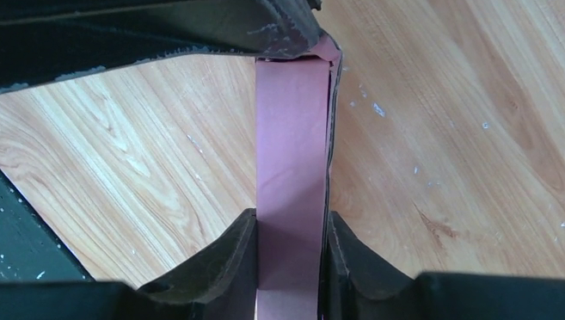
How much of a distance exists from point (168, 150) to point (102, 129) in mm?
42

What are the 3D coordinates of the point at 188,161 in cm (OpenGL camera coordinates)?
(-5.4, -0.1, -21.4)

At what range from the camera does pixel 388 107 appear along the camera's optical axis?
0.19 metres

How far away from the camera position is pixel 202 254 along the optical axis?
0.313 feet

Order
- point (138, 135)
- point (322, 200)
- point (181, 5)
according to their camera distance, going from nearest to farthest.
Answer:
point (181, 5) < point (322, 200) < point (138, 135)

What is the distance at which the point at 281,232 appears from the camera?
4.89 inches

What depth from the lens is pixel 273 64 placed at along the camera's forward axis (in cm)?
11.3

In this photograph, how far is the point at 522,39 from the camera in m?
0.17

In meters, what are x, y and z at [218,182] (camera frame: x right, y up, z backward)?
(-0.037, -0.013, -0.214)

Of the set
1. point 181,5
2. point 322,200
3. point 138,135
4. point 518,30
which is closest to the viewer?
point 181,5

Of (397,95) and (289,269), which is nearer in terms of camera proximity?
(289,269)

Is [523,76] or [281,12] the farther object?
[523,76]

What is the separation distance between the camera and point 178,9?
67 millimetres

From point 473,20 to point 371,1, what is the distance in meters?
0.05

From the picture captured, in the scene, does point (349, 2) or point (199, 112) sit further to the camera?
point (199, 112)

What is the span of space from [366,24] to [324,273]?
131 mm

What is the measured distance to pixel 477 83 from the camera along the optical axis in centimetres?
18.1

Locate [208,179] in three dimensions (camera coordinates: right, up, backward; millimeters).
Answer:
(-43, -11, -214)

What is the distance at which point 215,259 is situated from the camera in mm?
91

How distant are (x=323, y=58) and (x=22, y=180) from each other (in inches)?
8.67

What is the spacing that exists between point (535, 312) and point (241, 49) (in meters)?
0.07

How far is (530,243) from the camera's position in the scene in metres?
0.20

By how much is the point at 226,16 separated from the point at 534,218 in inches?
7.75
